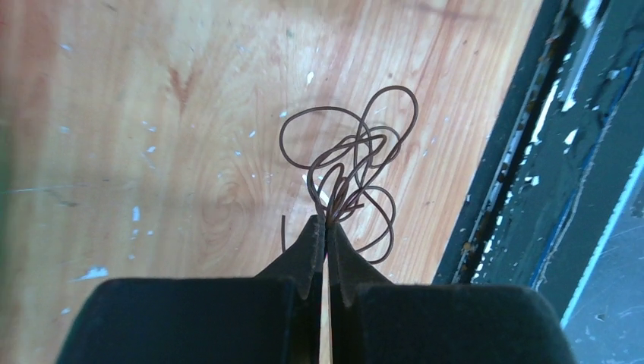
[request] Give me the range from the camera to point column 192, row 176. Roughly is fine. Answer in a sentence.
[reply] Point column 192, row 176 sits about 7 inches away.
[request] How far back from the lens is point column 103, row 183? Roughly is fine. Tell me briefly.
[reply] Maybe 7 inches.
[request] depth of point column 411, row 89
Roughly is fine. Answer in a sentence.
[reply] The camera is 8 inches from point column 411, row 89.
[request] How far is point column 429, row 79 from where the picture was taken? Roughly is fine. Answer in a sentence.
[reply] I'd say 8 inches.
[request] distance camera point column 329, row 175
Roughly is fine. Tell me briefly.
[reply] Close to 8 inches.
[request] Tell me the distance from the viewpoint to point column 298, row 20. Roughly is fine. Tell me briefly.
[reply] About 7 inches from the camera.
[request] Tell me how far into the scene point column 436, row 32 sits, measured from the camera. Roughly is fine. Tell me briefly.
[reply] Estimated at 8 inches.
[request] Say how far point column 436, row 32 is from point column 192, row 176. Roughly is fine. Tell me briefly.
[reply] Roughly 7 inches.
